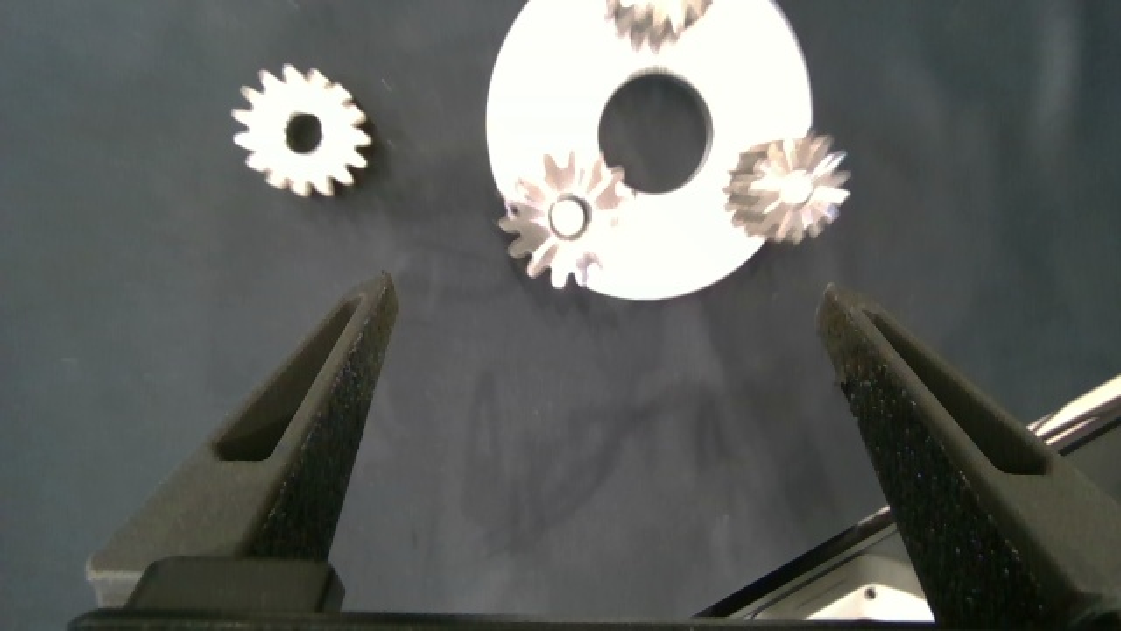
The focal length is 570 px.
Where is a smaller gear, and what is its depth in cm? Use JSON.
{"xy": [783, 191], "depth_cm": 22.2}
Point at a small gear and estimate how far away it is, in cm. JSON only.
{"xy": [302, 137], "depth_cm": 20.1}
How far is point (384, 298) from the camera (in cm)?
11.6
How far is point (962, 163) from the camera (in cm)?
27.3
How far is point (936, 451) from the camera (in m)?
0.08
